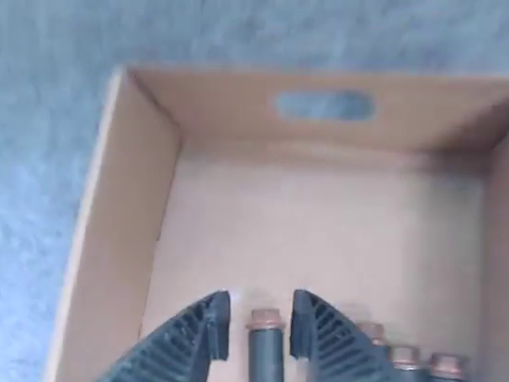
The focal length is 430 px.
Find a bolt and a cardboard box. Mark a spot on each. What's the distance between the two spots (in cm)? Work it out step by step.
Bolt: pixel (265, 325), depth ≈ 20.7 cm
Cardboard box: pixel (414, 214), depth ≈ 21.9 cm
Offset in the image plane ≈ 9.3 cm
Depth offset = 21.9 - 20.7 = 1.2 cm
Distance = √(offset in the image plane² + depth offset²) = √(9.3² + 1.2²) = 9.4 cm
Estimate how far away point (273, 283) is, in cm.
22.4
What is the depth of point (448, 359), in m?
0.19
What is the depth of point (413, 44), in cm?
23.9
